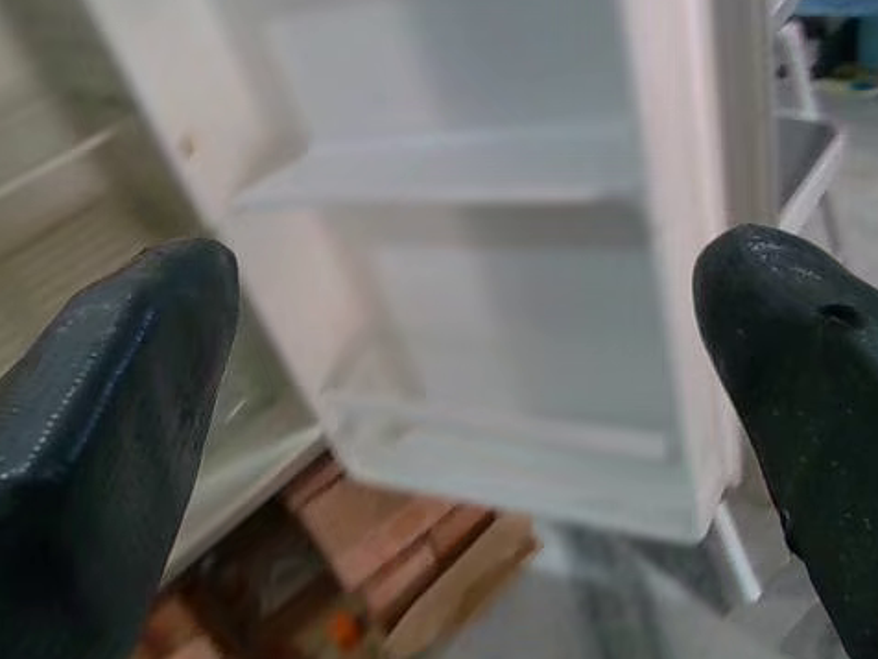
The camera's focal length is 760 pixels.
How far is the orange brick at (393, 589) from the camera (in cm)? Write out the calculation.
Physical size ≈ 9.3 cm
Edges: (370, 613), (431, 552)
Size in pixels = sqrt((431 - 370)^2 + (613 - 552)^2) = 86 px
Depth = focal length * physical size / size in pixels = 760 * 9.3 / 86 = 82.2 cm
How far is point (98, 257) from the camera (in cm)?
82.8
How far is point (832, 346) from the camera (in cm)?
7.3
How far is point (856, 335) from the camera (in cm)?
7.1
